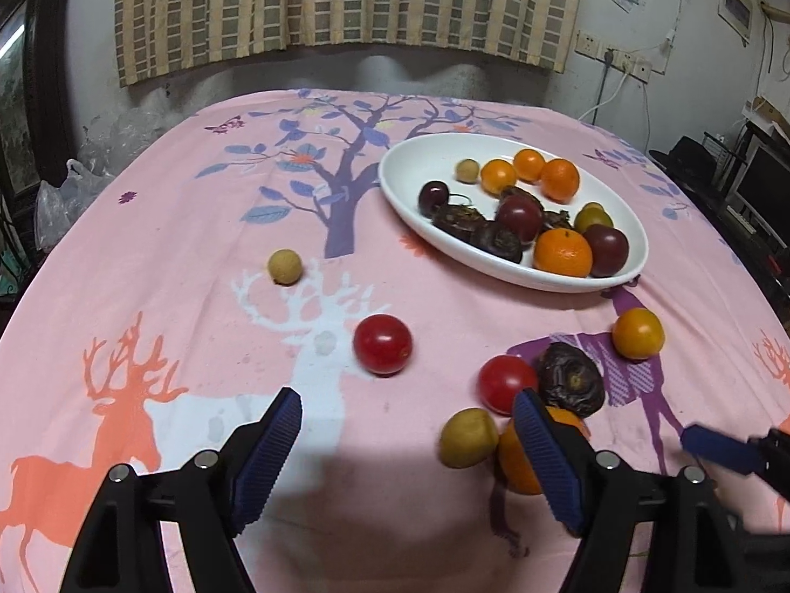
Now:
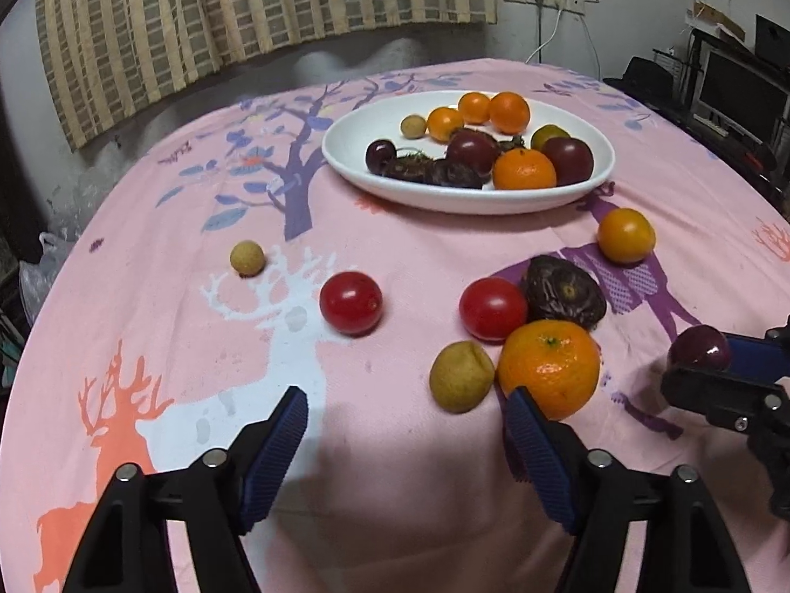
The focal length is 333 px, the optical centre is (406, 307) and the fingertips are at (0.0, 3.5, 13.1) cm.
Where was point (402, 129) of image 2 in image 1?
[456, 171]
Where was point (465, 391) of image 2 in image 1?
[471, 454]
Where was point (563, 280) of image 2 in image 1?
[573, 370]
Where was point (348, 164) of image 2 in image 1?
[400, 197]
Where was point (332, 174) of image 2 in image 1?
[381, 200]
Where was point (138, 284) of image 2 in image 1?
[166, 256]
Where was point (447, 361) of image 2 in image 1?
[462, 425]
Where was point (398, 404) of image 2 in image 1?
[406, 448]
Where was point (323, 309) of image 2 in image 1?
[355, 344]
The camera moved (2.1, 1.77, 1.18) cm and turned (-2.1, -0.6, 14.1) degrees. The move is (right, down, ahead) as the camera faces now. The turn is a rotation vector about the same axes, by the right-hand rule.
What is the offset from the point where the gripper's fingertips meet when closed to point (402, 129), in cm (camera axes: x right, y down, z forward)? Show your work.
Same point in image 1: (456, 171)
Lens distortion: too large to triangulate
Estimated depth: about 29.3 cm
Right of the camera: about -0.4 cm
Down from the camera: about -17.5 cm
Offset = (right, down, depth) - fingertips = (-0.4, -17.5, 29.3) - (0.0, 3.5, 13.1) = (-0.4, -21.0, 16.2) cm
Would closing now pinch that exact spot? no
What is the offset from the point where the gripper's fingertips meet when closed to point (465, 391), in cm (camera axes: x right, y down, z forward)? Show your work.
Same point in image 1: (471, 454)
Lens distortion: too large to triangulate
Estimated depth: about 12.1 cm
Right of the camera = (x - centre x) * depth / focal length = (465 - 406) * 12.1 / 333 = 2.1 cm
Down from the camera = (y - centre y) * depth / focal length = (391 - 307) * 12.1 / 333 = 3.1 cm
Offset = (right, down, depth) - fingertips = (2.1, 3.1, 12.1) - (0.0, 3.5, 13.1) = (2.1, -0.4, -1.0) cm
Would closing now pinch that exact spot? maybe
